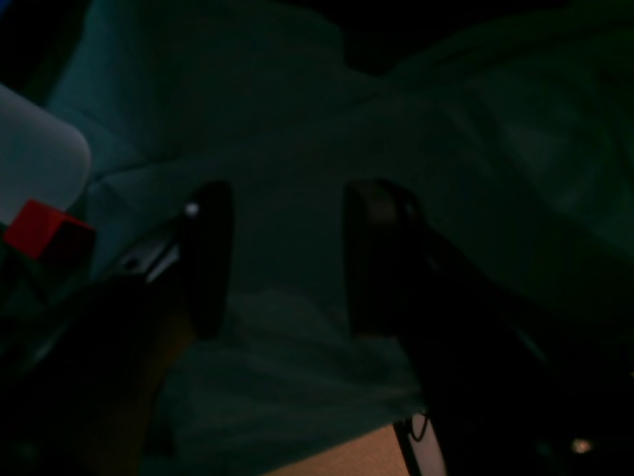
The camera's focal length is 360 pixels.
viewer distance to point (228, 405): 0.206 meters.
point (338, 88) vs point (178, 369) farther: Point (338, 88).
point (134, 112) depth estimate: 0.262 meters.
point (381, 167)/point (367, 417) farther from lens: Point (381, 167).
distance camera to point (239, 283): 0.223 meters.
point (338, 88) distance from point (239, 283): 0.149 meters.
